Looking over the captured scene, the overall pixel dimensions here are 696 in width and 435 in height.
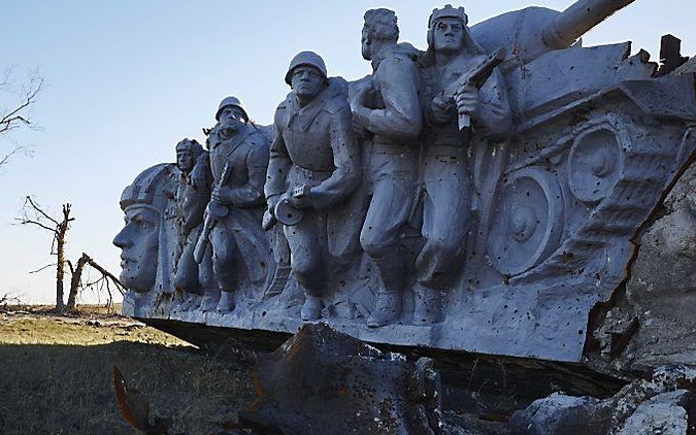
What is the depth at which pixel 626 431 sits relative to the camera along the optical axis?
2409mm

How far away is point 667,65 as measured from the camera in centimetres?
403

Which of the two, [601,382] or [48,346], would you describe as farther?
[48,346]

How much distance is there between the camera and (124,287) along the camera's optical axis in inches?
349

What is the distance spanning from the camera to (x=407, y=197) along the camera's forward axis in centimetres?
491

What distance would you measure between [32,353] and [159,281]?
1.50 metres

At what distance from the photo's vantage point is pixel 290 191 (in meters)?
5.51

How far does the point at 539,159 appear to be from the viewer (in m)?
4.36

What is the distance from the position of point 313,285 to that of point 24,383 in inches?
91.4

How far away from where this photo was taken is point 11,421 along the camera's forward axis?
4.33 metres

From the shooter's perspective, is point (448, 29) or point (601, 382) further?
point (448, 29)

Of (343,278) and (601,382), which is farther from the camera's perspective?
(343,278)

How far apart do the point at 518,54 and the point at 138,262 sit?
17.5ft

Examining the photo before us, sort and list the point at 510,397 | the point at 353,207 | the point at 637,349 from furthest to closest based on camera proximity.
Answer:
the point at 353,207
the point at 510,397
the point at 637,349

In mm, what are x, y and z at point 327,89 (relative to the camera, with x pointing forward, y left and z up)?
(5541, 149, 921)

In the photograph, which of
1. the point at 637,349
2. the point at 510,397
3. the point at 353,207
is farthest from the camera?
the point at 353,207

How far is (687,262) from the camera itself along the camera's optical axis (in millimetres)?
3400

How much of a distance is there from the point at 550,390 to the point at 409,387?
6.31 ft

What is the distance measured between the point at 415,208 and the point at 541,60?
1.19 m

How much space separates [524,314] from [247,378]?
304 centimetres

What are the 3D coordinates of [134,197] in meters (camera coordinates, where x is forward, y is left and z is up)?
(8.67, 2.42, 0.23)

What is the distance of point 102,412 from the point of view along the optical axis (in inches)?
182

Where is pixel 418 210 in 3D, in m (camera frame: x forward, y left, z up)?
(4.91, -0.45, 0.04)
